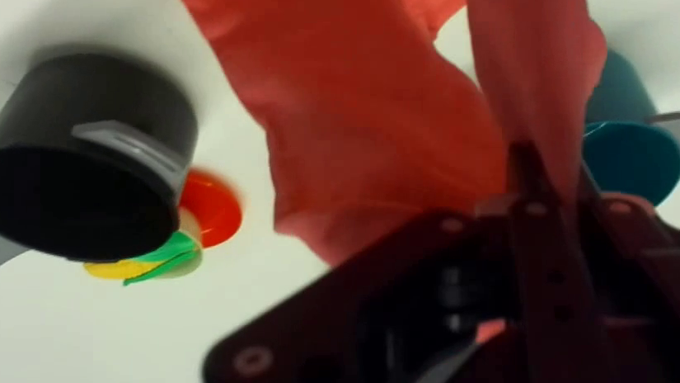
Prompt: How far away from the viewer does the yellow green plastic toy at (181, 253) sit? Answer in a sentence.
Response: The depth is 45.6 cm.

